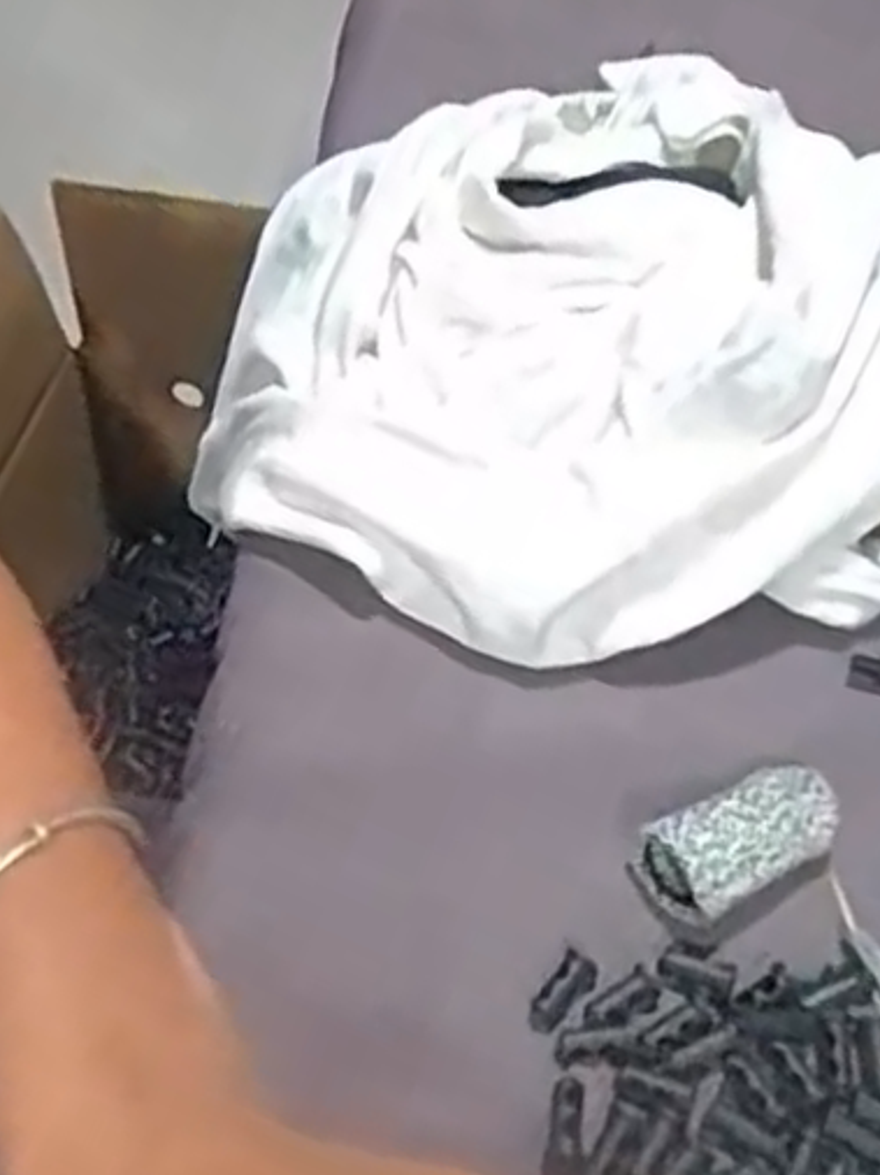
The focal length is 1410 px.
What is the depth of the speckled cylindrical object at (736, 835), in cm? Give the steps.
Edge pixels: (645, 893), (830, 785)
Physical span: about 4.9 cm
Span in the image = sqrt((830 - 645)^2 + (893 - 785)^2) = 214 px
Distance = focal length * physical span / span in the image = 1410 * 4.9 / 214 = 32.3 cm
